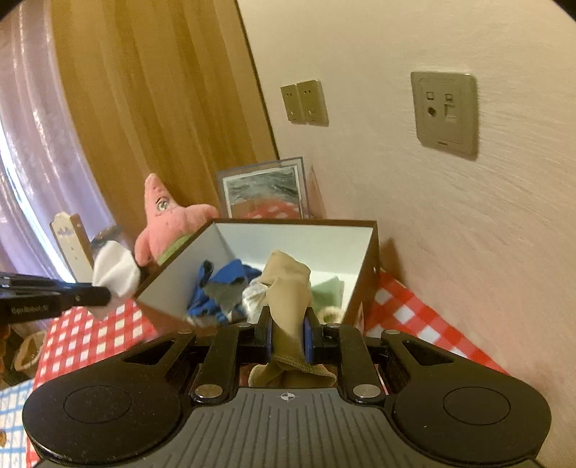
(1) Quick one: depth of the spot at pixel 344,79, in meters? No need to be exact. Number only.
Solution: 0.35
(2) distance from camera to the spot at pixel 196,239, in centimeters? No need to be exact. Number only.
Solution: 52
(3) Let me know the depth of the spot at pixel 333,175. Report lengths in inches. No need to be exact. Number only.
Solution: 21
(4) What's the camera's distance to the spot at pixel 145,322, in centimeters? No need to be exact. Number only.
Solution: 51
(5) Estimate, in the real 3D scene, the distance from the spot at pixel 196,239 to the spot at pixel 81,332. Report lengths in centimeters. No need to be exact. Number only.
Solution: 41
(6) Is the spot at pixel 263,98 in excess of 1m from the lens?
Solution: No.
